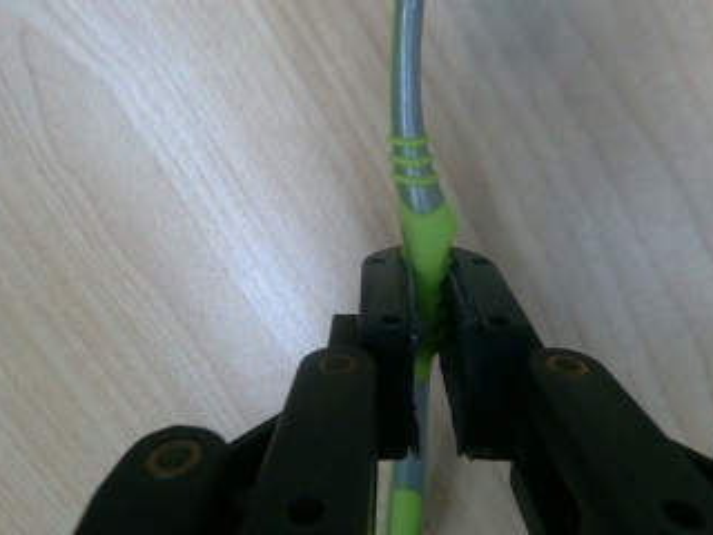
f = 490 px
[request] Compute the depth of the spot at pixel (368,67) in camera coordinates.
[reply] Roughly 0.124 meters
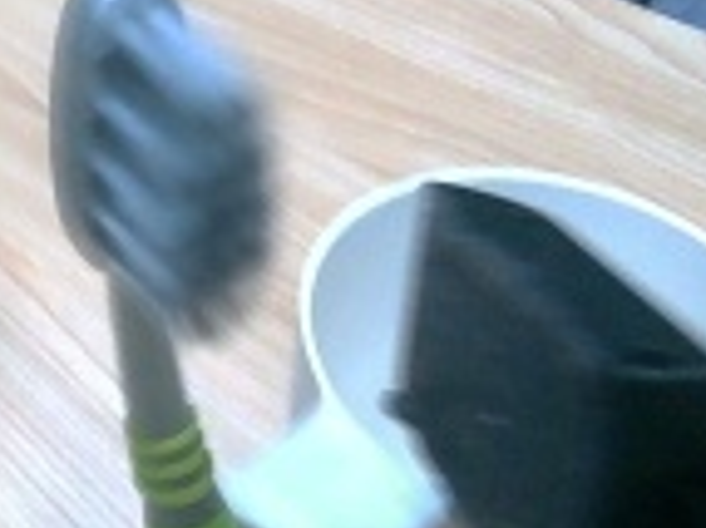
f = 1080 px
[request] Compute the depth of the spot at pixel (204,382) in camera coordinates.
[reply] Roughly 0.286 meters
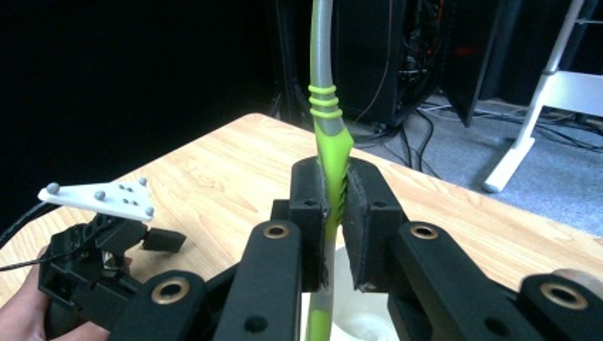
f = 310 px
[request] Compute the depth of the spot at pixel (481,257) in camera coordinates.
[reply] Roughly 0.314 meters
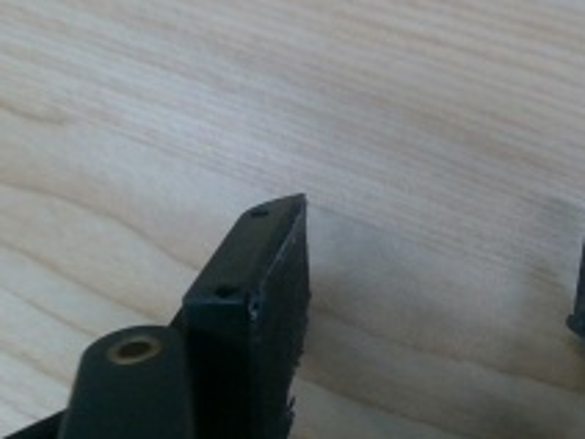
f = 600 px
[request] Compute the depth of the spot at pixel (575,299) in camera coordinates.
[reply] Roughly 0.103 meters
